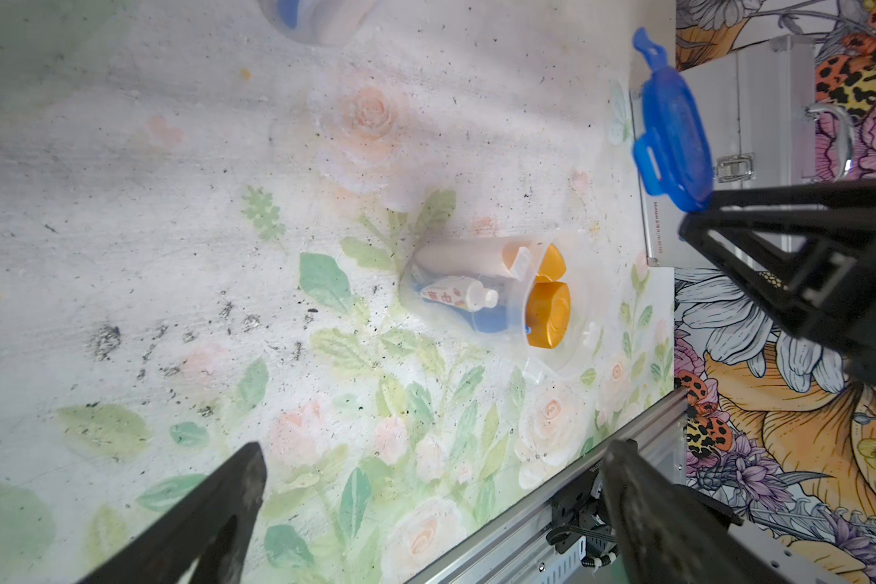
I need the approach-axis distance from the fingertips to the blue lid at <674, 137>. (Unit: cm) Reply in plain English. For the fingertips to be even with the blue lid at <674, 137>, the arm must advance 13.7 centimeters.
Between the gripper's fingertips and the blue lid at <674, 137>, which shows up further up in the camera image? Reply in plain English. In the camera image, the blue lid at <674, 137> appears further up.
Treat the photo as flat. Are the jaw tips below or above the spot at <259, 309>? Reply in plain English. The jaw tips appear below the spot at <259, 309> in the photo.
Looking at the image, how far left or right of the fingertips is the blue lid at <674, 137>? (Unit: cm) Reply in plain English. The side offset from the fingertips to the blue lid at <674, 137> works out to 13.0 centimeters to the right.
